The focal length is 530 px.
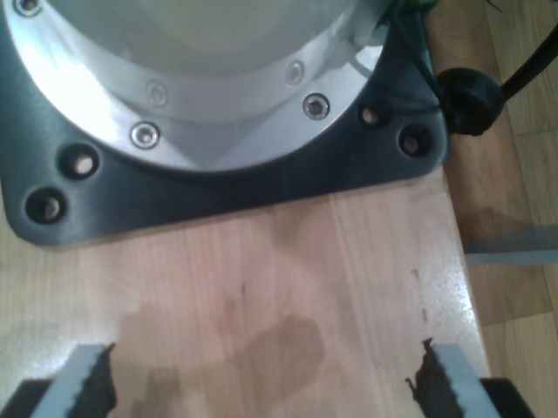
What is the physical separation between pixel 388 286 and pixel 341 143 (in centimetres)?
5.4

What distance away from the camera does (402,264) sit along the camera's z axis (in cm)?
18.7

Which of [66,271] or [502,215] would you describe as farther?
[502,215]

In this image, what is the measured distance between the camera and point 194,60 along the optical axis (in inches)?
3.64

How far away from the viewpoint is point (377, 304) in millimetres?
185

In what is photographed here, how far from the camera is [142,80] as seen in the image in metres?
0.105

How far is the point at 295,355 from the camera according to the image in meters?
0.180

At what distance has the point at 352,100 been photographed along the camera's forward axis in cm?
16.4

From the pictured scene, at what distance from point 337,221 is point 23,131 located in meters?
0.106

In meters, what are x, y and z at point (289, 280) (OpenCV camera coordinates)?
(0.003, 0.023, 0.182)

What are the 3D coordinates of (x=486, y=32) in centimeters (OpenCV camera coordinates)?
(39.8, -34.8, 103.6)

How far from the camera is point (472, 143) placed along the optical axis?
3.304ft

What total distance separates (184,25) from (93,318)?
121mm

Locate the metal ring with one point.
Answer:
(219, 131)

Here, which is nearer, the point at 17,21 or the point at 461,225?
the point at 17,21

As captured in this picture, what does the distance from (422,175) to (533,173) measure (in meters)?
0.937

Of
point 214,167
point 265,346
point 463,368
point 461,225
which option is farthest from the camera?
point 461,225

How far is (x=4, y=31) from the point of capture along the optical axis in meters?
0.170
